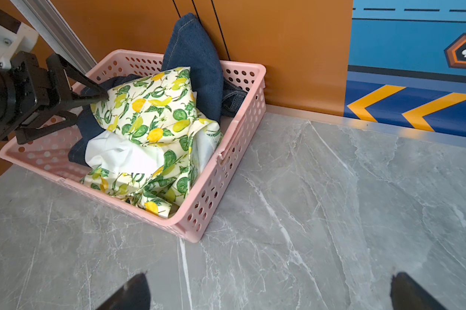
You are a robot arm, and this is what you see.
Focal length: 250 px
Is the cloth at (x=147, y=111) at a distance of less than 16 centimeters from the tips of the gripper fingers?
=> Nope
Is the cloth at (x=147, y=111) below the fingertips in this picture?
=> Nope
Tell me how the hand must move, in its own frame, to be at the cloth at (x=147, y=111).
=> Left 16.5 centimeters, then down 3.3 centimeters, then forward 27.0 centimeters
